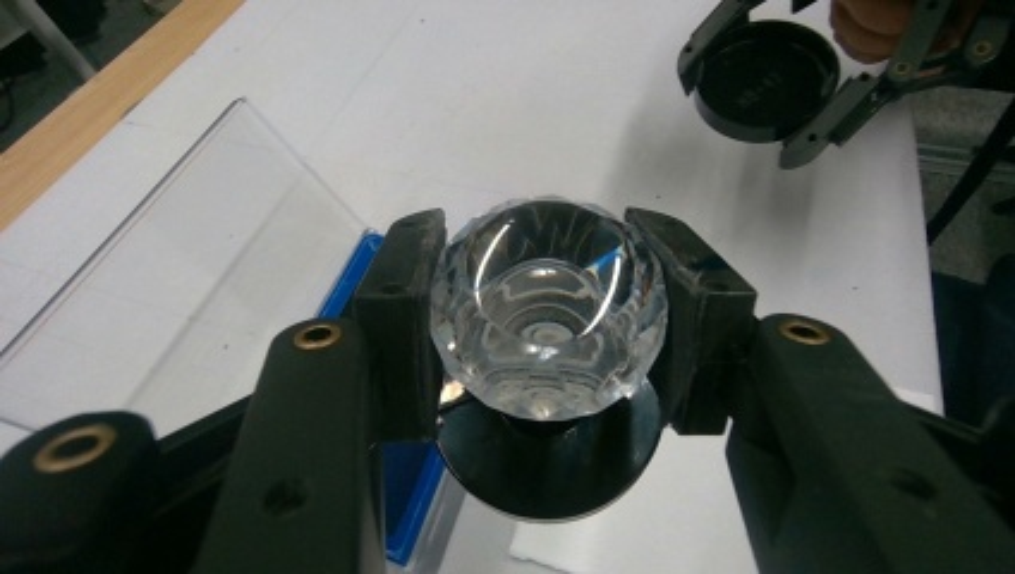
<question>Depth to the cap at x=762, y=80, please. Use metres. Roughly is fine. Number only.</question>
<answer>0.21</answer>
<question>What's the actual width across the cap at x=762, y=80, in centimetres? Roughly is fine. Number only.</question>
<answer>5</answer>
